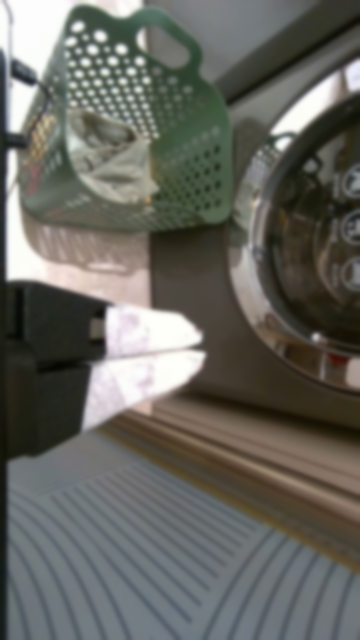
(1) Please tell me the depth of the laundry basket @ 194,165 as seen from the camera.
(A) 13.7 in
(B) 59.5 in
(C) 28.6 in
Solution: C
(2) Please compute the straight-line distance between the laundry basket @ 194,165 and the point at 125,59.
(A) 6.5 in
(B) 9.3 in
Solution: B
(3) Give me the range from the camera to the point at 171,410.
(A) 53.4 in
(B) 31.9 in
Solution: B
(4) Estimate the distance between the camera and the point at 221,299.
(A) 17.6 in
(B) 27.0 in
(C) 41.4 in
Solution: B
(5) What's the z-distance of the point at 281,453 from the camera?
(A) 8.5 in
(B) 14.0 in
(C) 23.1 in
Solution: C
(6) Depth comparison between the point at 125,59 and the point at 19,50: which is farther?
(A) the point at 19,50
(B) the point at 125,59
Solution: A
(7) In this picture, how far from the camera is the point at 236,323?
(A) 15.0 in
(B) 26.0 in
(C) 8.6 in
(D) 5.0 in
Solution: B
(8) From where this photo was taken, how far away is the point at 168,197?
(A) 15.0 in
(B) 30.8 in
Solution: B
